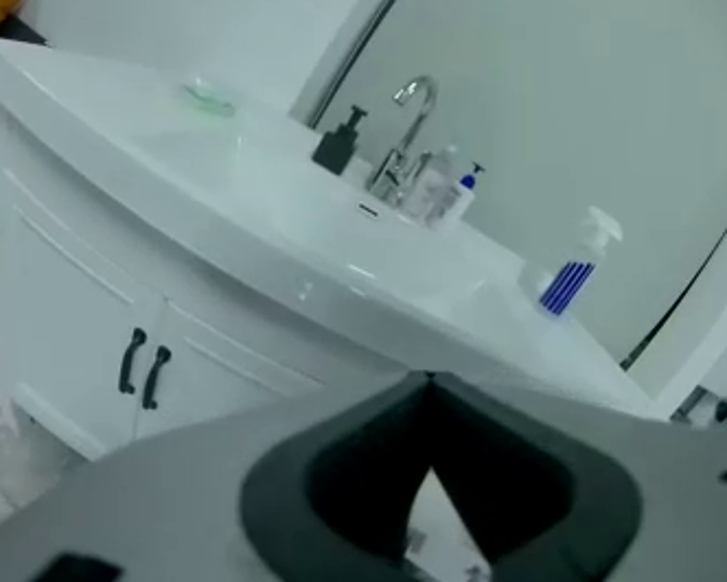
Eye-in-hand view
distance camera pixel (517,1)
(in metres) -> 0.616 metres
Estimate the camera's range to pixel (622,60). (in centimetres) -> 63.9 centimetres
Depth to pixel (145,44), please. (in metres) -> 0.629 metres
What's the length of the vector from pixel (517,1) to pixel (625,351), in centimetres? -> 139.8 centimetres
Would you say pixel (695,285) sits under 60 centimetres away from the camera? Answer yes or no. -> no
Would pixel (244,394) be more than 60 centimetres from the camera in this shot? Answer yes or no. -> no
